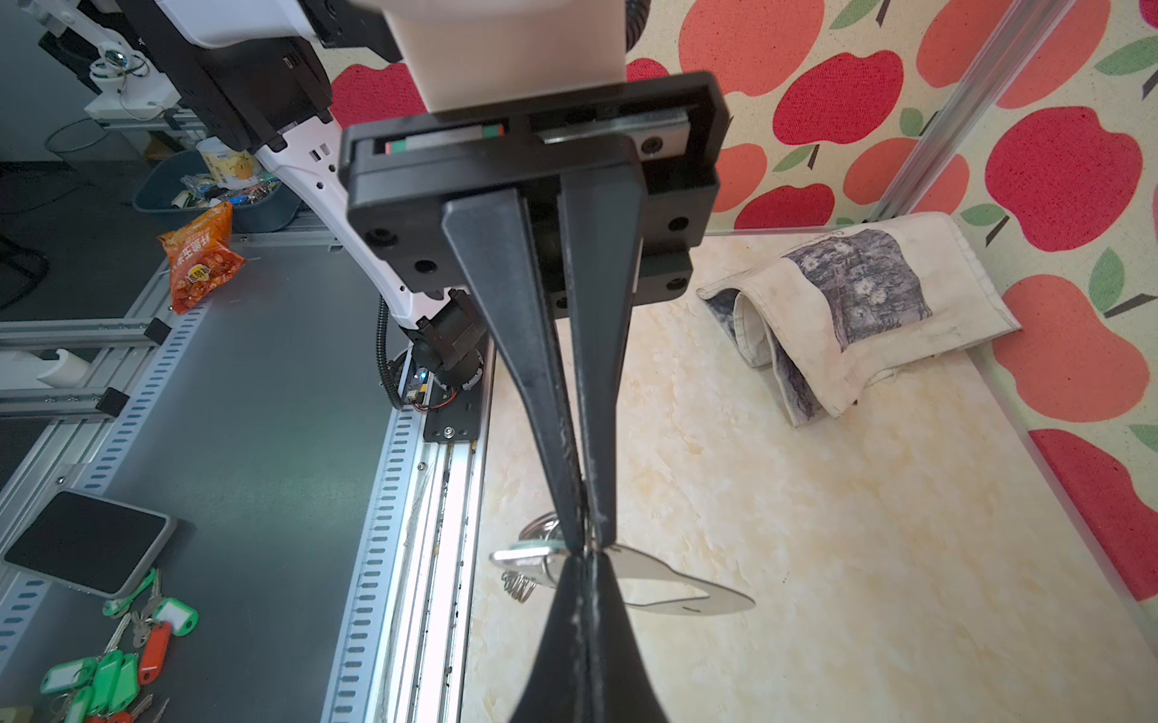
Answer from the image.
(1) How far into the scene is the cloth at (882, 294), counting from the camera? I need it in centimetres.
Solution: 56.5
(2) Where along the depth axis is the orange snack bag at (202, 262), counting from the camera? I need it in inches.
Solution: 24.9
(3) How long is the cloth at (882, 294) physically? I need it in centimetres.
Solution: 35.0
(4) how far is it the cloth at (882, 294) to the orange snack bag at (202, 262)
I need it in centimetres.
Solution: 101.7
